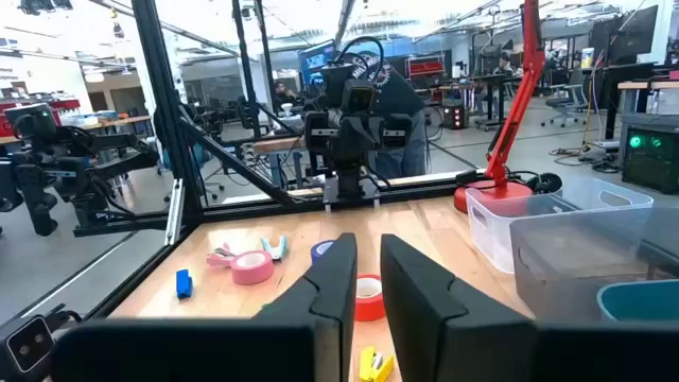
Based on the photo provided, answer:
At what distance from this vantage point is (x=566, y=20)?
440.7cm

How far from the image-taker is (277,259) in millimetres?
565

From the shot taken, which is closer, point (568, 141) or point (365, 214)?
point (365, 214)

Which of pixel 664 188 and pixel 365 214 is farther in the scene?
pixel 664 188

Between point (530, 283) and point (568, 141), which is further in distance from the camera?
point (568, 141)

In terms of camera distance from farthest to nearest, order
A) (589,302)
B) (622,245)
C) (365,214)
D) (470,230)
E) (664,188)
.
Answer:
1. (664,188)
2. (365,214)
3. (470,230)
4. (622,245)
5. (589,302)

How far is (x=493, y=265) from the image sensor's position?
0.47 meters

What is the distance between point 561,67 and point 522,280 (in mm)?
5503

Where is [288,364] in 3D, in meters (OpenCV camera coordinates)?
(-0.005, 0.018, 0.034)

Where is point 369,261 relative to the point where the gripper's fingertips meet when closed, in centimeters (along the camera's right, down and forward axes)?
(3.8, 9.0, 41.6)

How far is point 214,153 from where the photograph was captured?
0.74m

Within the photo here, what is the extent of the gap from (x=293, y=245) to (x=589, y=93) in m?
4.73

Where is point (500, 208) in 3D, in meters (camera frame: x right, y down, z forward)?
(0.285, 0.033, 0.602)

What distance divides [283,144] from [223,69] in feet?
10.08

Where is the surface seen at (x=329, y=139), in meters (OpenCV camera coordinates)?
(-0.014, -0.086, 0.592)

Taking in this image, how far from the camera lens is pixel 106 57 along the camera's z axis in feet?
15.21

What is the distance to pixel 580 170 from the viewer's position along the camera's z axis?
340.0 centimetres

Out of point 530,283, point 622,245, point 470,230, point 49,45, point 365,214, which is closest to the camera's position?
point 530,283

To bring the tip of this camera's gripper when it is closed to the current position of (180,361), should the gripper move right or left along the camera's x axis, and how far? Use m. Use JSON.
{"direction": "left", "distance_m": 0.026}

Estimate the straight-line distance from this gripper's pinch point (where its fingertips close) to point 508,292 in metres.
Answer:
0.38

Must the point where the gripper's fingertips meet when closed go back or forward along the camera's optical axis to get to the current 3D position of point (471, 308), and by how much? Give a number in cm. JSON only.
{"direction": "back", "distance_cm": 4.7}

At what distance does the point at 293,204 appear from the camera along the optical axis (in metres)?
0.78

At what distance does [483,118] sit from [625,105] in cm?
189.7

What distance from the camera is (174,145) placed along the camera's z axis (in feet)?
2.41

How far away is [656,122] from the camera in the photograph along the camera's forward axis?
116.07 inches

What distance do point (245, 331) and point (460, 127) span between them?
18.197 ft

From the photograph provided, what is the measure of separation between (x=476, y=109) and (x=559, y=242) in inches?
208.05
